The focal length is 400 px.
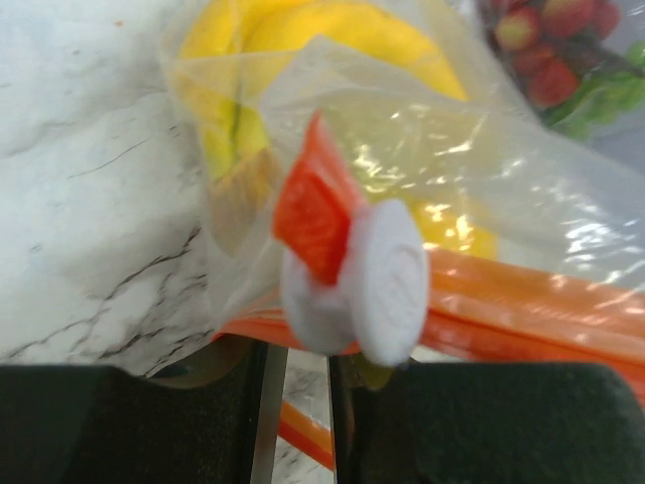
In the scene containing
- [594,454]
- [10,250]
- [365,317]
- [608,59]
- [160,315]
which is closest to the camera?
[594,454]

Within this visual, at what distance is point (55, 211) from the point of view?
146 mm

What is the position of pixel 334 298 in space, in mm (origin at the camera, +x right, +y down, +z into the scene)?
(2, 10, 78)

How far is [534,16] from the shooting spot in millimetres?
336

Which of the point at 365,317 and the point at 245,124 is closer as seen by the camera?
the point at 365,317

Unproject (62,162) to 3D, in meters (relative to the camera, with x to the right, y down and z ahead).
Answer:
(-0.101, -0.032, 0.150)

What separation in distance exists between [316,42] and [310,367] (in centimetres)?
15.0

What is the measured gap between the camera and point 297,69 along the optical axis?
14.5 centimetres

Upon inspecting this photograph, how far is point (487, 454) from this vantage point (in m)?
0.029

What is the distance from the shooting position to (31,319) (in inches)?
5.41

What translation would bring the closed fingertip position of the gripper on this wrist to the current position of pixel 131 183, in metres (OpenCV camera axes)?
(-0.074, -0.045, 0.015)

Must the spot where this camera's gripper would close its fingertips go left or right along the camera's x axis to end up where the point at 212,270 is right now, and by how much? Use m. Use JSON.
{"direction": "left", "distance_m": 0.044}

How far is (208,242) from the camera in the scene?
180 mm

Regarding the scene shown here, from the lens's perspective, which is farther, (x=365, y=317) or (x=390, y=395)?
(x=365, y=317)

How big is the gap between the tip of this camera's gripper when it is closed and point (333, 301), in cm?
7.2

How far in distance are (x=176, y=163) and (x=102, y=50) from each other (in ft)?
0.177

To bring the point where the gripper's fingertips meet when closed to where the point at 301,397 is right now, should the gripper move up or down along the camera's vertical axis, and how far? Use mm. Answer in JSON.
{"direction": "down", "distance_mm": 57}

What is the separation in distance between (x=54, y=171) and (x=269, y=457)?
12.9 cm

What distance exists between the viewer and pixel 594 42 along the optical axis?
1.094 ft

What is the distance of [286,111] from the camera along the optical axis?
0.477 ft

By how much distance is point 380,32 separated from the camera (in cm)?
16.1

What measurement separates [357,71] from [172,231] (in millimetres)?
103

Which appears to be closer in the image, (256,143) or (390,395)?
(390,395)

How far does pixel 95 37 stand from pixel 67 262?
0.310ft

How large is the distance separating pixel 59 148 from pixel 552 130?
0.402m

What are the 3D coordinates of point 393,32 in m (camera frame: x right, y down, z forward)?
(0.028, -0.089, 0.163)

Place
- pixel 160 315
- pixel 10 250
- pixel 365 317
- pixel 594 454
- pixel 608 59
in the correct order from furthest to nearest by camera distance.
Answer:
pixel 608 59
pixel 160 315
pixel 10 250
pixel 365 317
pixel 594 454
